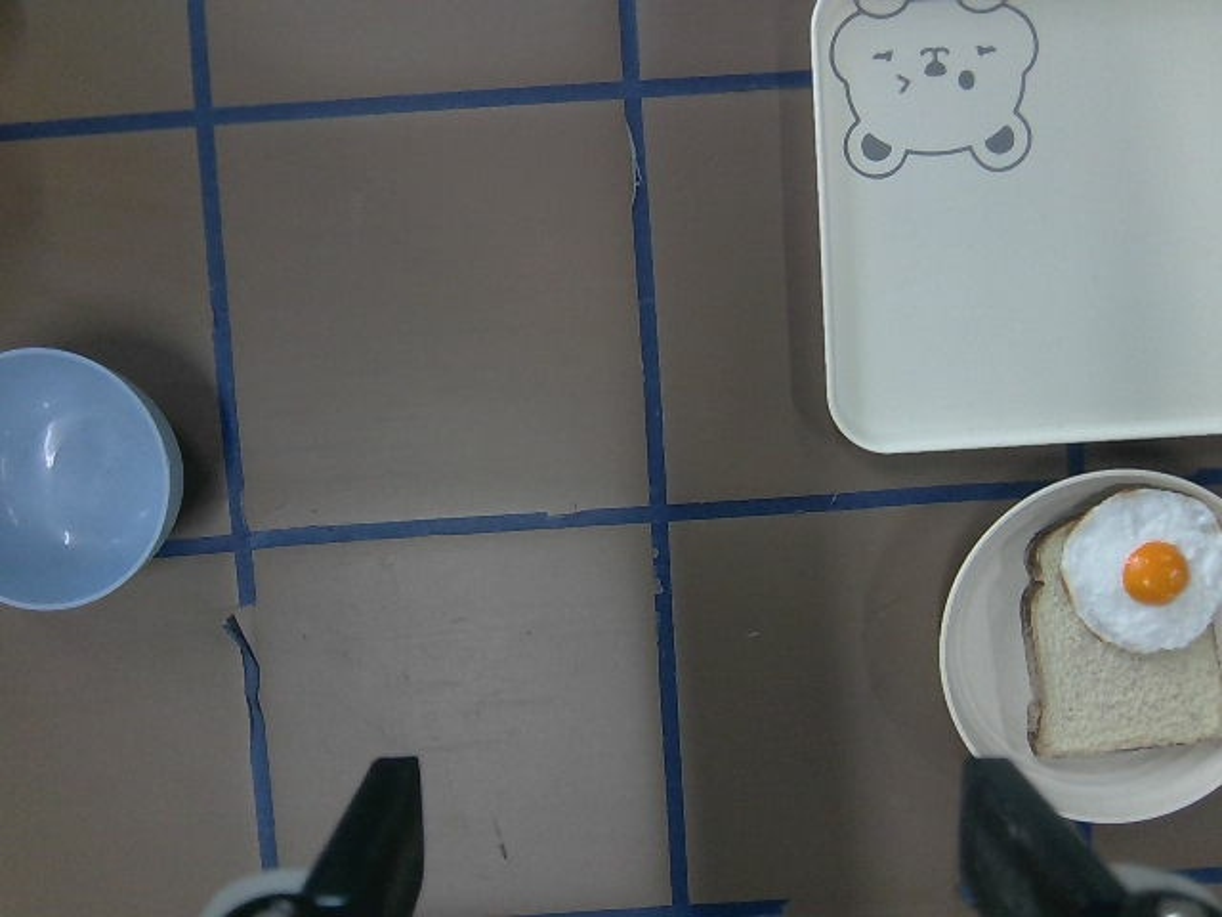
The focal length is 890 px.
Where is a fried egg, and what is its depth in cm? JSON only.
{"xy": [1142, 554], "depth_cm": 48.0}
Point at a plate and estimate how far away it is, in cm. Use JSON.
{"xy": [982, 658], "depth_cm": 50.6}
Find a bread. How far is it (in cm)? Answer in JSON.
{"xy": [1104, 698], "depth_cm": 49.2}
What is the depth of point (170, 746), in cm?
51.1
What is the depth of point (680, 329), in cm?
50.2
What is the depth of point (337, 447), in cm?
50.4
